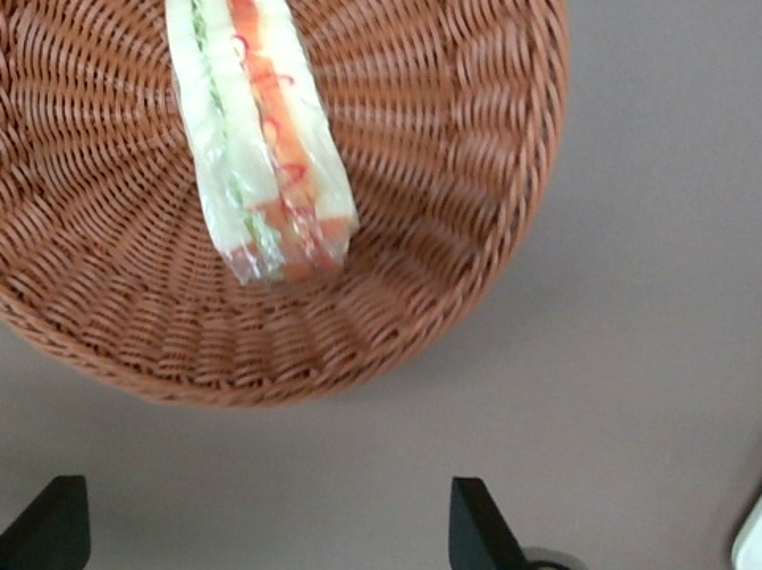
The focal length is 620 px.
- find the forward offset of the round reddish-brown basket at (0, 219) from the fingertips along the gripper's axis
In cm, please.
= 15.0
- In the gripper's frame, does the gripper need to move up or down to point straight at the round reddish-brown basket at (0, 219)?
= up
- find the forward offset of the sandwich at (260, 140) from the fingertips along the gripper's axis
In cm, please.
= 6.3
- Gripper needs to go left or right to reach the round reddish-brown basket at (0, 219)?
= left
